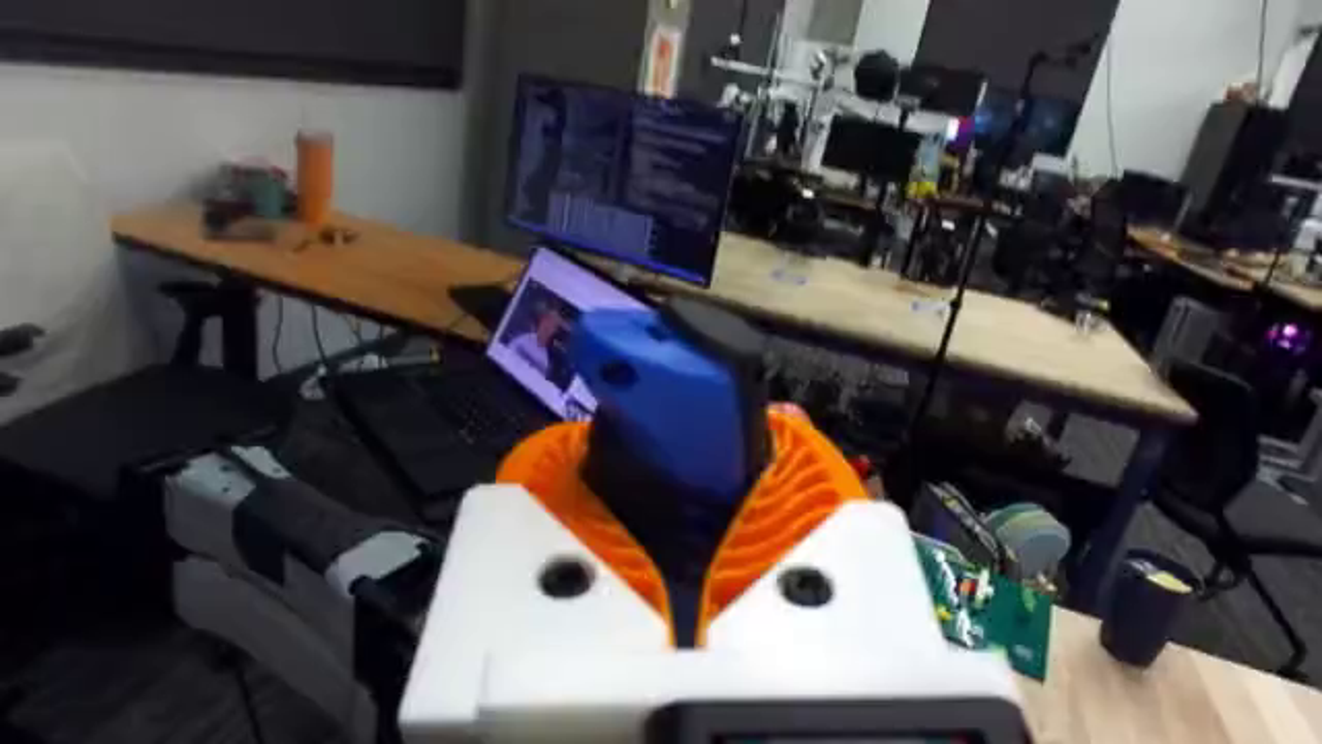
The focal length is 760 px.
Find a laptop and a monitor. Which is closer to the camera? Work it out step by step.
Laptop: at (443, 414), depth: about 101.8 cm
Monitor: at (622, 156), depth: about 162.6 cm
Depths: 101.8 < 162.6
Closer: laptop
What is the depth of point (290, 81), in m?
2.348
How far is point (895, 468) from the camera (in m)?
2.236
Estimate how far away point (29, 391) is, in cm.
158.6
